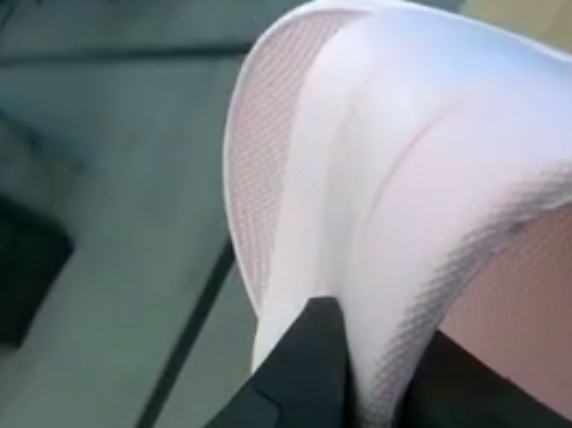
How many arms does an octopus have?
An octopus has eight arms.

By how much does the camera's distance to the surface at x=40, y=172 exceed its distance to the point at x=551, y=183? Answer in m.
2.97 m more distance.

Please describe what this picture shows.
A dark gripper holds a curved, pale white and pinkish item with a mesh texture above a grey-green surface crossed by dark lines.

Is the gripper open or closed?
The gripper is closed on the pale item.

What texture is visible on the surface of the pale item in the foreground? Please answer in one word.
Mesh

